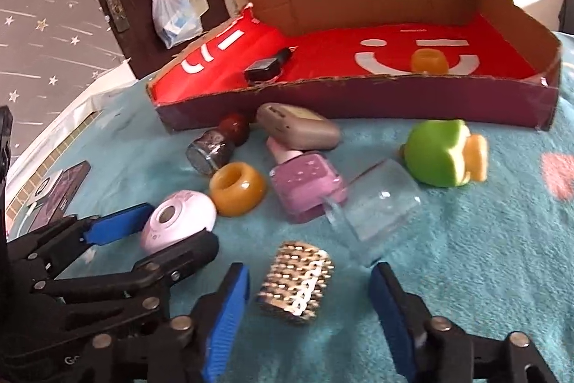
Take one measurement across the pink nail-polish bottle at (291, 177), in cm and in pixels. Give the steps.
True span ~ 3.4 cm
Opposite edges: (273, 188), (325, 158)
Apparent span = sqrt((325 - 273)**2 + (188 - 158)**2) = 60 px
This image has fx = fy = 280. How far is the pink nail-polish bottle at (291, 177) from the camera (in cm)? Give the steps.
Depth = focal length * true span / apparent span = 280 * 3.4 / 60 = 15.9 cm
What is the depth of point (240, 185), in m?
0.17
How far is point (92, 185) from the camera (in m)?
0.27
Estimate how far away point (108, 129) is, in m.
0.39
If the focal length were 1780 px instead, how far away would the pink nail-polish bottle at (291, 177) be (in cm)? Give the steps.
Depth = focal length * true span / apparent span = 1780 * 3.4 / 60 = 100.9 cm
